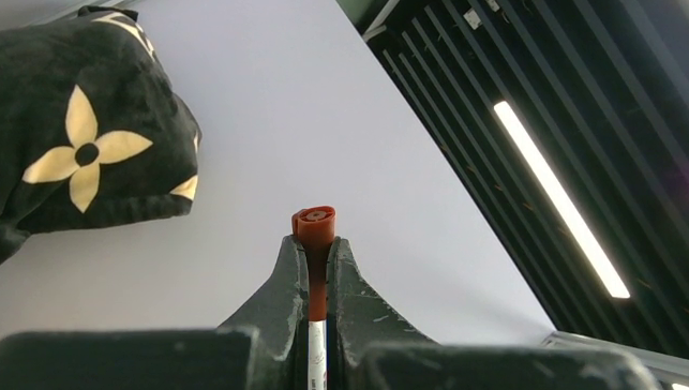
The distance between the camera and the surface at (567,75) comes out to 2.13 m.
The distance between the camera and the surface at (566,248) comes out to 2.75 m.
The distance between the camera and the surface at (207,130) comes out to 0.83 m.
